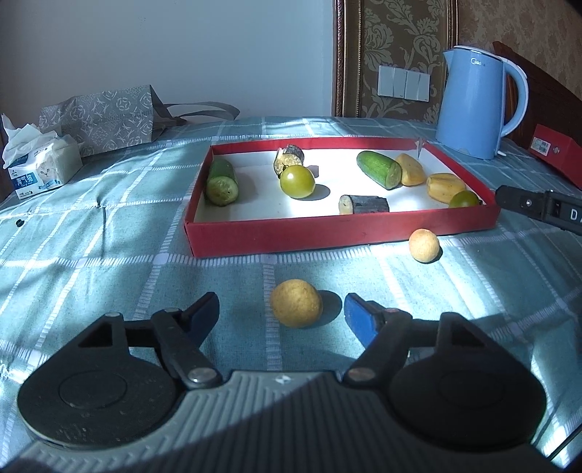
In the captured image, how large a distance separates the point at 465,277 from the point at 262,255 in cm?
17.3

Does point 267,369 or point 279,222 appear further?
point 279,222

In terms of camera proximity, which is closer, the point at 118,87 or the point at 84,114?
the point at 84,114

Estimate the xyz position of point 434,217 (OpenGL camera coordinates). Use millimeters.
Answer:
(132, 11, -209)

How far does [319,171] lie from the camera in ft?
1.083

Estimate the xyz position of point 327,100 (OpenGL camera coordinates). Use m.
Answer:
(0.125, 0.358, -0.682)

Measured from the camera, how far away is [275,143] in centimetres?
35.1

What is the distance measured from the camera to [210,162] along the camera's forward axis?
32.3cm

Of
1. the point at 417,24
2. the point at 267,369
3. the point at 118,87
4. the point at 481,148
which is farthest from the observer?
the point at 118,87

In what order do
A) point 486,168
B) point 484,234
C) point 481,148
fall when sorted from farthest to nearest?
1. point 481,148
2. point 486,168
3. point 484,234

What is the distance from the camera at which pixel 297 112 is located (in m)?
0.725

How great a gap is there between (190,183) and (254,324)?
224 mm

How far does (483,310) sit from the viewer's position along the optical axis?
0.517ft

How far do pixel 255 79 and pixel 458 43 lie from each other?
65.7 cm

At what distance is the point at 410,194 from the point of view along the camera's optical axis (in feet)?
0.964

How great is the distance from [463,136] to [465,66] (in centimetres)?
15.1

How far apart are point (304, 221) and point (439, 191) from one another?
0.608 feet

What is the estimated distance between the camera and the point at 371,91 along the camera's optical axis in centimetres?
65.3

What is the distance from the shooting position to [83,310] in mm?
160

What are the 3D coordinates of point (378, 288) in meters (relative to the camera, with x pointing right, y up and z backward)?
(0.070, -0.042, -0.186)

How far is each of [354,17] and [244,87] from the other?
0.364 meters

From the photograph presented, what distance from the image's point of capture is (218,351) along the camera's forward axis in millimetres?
146

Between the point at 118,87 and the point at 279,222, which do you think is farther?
the point at 118,87
